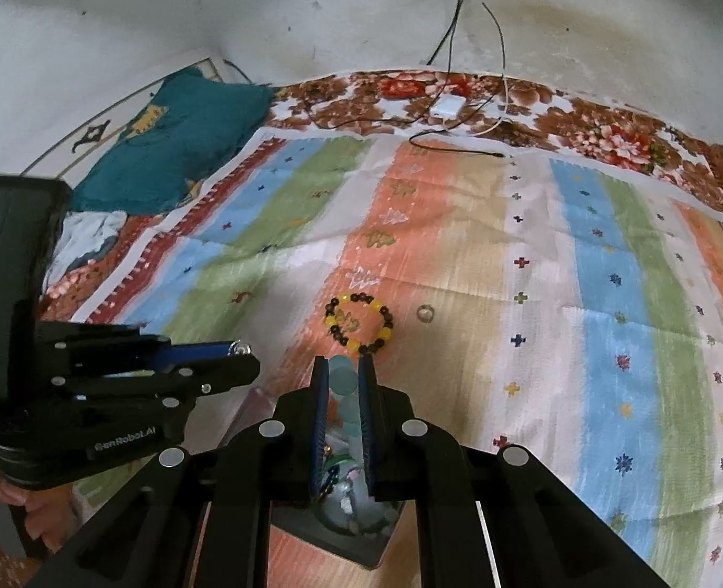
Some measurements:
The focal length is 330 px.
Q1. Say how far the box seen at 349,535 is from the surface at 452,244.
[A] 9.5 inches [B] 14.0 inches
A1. B

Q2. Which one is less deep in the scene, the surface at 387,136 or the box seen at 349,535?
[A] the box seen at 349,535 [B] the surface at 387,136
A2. A

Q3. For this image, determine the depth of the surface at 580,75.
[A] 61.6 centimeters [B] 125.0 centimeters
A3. A

